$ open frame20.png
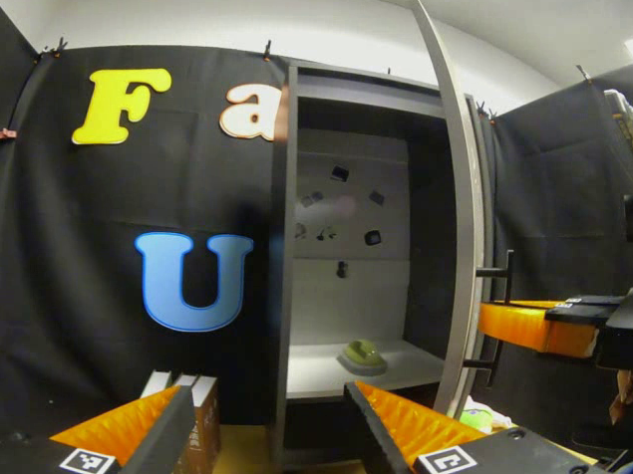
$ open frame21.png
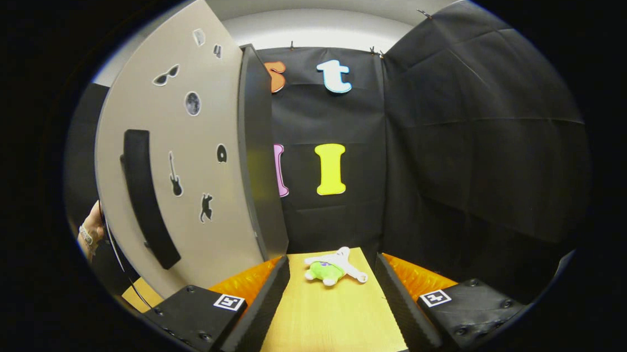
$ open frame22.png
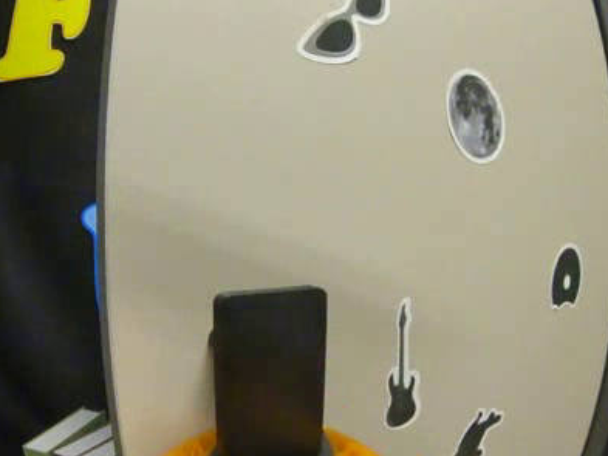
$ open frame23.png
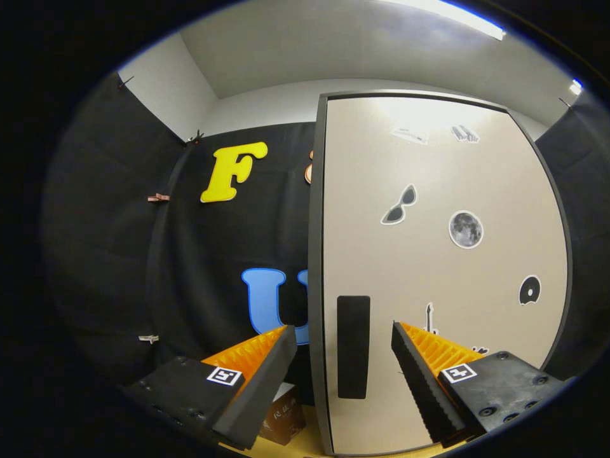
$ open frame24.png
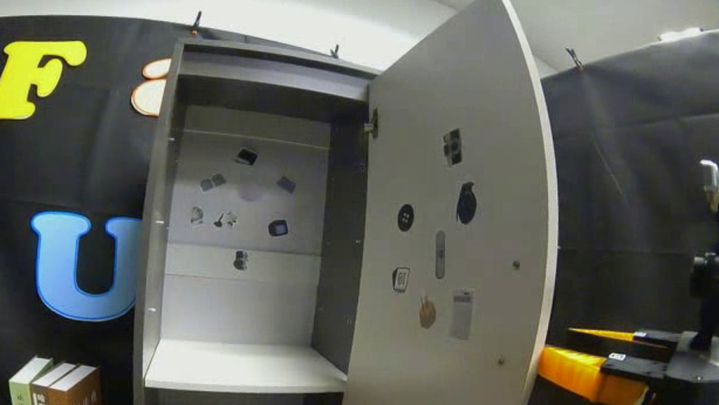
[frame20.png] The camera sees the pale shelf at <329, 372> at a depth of 0.573m.
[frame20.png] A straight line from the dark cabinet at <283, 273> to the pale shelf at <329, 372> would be 0.270m long.
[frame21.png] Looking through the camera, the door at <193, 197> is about 0.202m away.
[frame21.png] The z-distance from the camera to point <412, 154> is 0.703m.
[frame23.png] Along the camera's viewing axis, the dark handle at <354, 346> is 0.160m out.
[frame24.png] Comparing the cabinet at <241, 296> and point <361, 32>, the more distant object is point <361, 32>.
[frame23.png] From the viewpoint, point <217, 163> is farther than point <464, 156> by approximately 0.639m.
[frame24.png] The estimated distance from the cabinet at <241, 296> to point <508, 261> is 0.645m.
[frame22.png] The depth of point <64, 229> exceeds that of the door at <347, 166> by 0.597m.
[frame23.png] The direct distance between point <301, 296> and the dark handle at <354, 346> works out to 0.483m.
